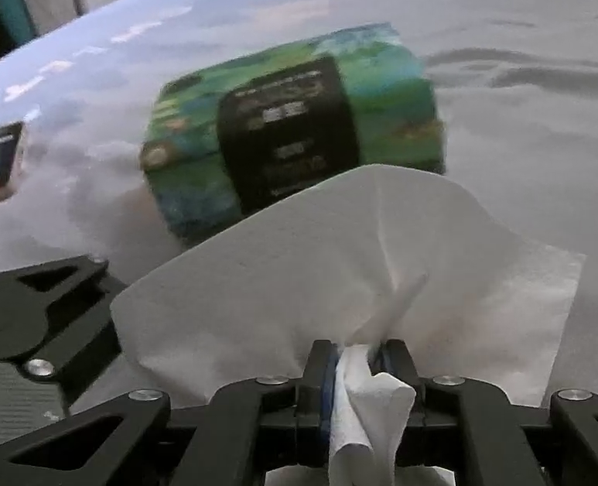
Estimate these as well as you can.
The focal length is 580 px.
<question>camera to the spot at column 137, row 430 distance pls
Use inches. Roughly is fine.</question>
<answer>Looks like 3 in.</answer>
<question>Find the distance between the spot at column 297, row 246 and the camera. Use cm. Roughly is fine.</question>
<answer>I'd estimate 15 cm.</answer>
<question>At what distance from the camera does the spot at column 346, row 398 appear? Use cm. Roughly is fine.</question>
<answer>Depth: 10 cm.</answer>
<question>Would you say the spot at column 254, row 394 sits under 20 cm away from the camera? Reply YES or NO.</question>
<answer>YES</answer>
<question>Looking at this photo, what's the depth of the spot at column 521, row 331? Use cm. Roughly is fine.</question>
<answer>It's roughly 14 cm from the lens.</answer>
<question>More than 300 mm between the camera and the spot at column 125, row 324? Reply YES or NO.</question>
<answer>NO</answer>
